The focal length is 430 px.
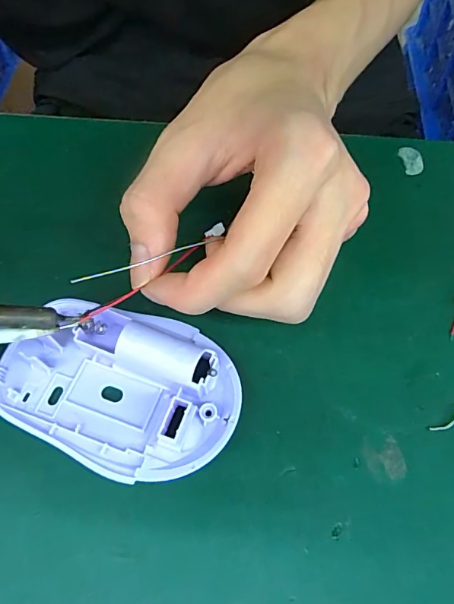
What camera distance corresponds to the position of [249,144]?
151 millimetres

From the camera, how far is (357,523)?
149mm

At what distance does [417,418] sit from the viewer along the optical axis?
16.4 cm

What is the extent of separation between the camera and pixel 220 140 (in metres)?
0.16

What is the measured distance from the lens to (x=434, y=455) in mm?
158

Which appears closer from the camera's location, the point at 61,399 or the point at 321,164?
the point at 321,164

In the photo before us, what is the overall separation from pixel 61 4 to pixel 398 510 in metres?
0.34

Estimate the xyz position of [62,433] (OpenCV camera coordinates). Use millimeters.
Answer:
(-61, 49, 161)

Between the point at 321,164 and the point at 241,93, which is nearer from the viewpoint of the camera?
the point at 321,164

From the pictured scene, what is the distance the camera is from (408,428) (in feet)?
0.54

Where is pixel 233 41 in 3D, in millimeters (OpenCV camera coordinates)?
(4, -169, 277)

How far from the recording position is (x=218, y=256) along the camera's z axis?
0.14 m

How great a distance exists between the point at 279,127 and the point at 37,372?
0.430ft

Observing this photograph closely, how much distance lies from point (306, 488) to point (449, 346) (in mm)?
84

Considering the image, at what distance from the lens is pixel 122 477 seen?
0.504 feet

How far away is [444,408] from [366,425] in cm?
3.2

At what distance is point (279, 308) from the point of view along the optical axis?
147 mm

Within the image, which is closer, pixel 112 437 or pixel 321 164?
pixel 321 164

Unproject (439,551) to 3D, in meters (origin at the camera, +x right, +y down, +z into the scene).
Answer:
(0.072, 0.084, 0.144)

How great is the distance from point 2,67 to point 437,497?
86.6 cm

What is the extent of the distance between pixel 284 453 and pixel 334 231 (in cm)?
8.3
